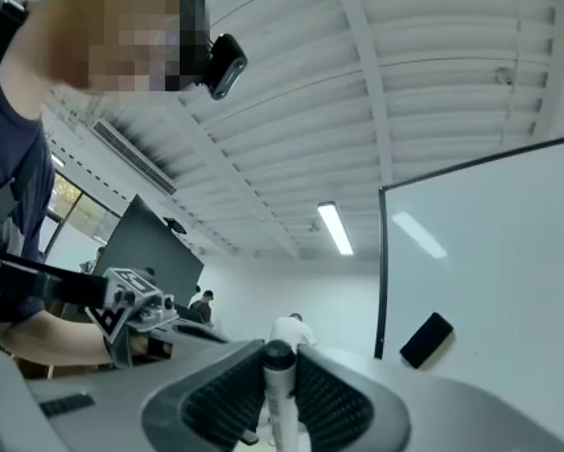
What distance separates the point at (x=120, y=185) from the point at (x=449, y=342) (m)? 5.119 m
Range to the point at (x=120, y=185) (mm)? 3556 mm
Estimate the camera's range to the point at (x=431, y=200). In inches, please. 18.3 in
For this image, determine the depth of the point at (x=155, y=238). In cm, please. 121.7 cm
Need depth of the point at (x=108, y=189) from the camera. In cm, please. 387.4 cm
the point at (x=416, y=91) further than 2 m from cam no
